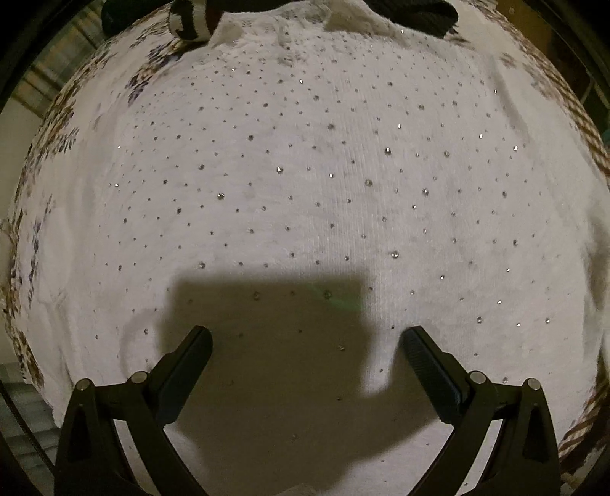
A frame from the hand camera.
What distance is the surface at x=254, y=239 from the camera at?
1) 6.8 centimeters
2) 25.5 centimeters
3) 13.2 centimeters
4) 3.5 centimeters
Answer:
3
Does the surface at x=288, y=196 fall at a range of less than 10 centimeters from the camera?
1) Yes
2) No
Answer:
2
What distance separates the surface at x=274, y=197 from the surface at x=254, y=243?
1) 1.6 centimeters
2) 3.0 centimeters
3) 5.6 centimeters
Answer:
2
